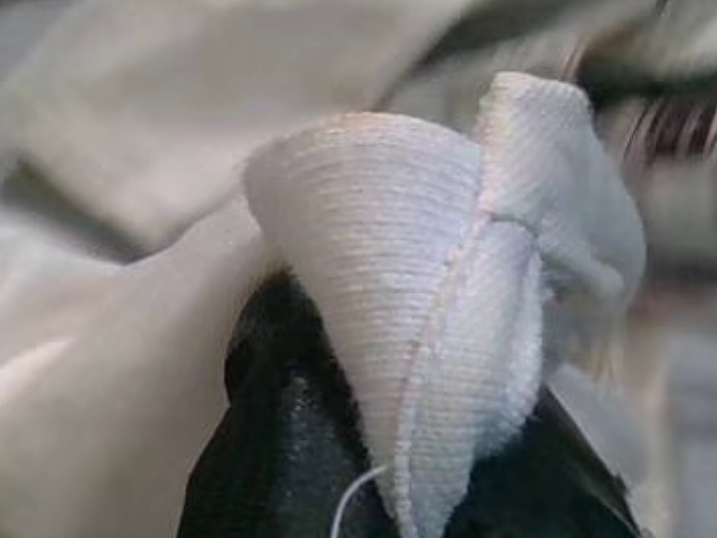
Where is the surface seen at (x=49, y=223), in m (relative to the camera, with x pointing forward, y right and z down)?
(0.407, -0.156, -0.023)

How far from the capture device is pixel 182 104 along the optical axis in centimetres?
39.4

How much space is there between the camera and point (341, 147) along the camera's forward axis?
69mm

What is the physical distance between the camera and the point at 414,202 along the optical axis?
66 millimetres

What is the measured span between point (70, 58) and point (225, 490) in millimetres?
402

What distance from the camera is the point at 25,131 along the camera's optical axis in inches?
16.21

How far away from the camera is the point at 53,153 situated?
1.319 feet

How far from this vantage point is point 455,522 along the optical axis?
58 mm

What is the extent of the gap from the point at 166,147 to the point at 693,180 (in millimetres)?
231

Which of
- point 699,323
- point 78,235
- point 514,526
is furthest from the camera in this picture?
point 78,235

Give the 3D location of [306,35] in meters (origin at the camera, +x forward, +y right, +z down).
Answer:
(0.381, -0.024, -0.109)

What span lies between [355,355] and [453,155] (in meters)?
0.019

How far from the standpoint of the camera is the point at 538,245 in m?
0.072

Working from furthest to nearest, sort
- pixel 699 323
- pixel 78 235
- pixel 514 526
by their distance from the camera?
1. pixel 78 235
2. pixel 699 323
3. pixel 514 526

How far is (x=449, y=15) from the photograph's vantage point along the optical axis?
0.367 meters

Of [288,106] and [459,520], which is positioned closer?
[459,520]

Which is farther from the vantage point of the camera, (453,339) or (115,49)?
(115,49)

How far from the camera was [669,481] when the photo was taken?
0.840ft

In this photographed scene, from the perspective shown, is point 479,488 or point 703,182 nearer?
point 479,488

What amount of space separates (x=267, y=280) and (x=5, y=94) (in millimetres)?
403

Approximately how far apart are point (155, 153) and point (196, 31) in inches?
2.54

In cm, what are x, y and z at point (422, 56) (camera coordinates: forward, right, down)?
(36.7, 2.8, -9.5)

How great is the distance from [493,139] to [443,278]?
0.053 feet
